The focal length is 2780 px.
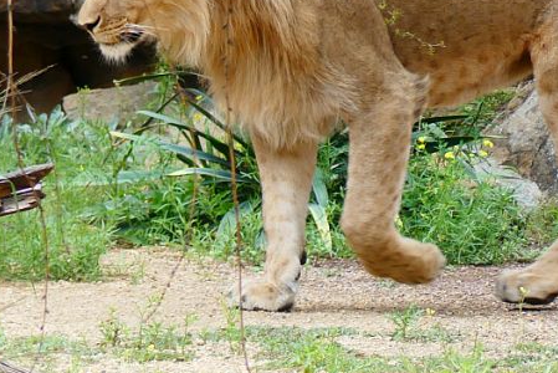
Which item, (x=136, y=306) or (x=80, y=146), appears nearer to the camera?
(x=136, y=306)

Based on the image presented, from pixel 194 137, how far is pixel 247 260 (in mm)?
2127

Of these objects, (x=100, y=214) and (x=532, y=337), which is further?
(x=100, y=214)

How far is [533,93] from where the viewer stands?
1622 cm

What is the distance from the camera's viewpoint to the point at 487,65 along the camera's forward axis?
11.9 m

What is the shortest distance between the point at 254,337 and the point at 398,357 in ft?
2.86

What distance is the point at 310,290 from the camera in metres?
12.5

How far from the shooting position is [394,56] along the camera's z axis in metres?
11.6

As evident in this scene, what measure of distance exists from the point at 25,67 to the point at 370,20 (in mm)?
7511

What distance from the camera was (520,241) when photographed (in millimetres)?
14038

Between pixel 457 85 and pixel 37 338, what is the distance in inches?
126

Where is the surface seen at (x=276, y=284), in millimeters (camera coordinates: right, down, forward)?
(-10, 393, 11255)

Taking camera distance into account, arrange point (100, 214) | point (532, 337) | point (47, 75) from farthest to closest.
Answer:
point (47, 75) > point (100, 214) > point (532, 337)

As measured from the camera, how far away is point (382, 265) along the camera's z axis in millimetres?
11072

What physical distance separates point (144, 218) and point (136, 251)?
0.76 metres

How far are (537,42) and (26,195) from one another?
6.99 m

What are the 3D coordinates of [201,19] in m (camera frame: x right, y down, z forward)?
(-0.32, -0.69, 11.52)

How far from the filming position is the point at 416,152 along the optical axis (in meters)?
15.3

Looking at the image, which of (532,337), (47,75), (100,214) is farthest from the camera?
(47,75)

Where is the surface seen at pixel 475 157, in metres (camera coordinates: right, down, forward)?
(1.08, -0.16, 15.32)

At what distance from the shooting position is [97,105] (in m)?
17.7

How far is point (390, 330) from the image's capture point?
10.2 metres

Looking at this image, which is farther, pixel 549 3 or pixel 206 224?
pixel 206 224
